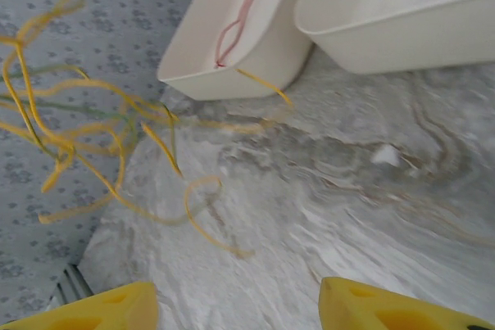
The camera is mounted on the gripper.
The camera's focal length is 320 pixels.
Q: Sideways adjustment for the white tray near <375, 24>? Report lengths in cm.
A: 9.8 centimeters right
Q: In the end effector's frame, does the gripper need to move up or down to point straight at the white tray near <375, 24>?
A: up
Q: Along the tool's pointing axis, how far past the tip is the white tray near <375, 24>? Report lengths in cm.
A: roughly 17.4 centimeters
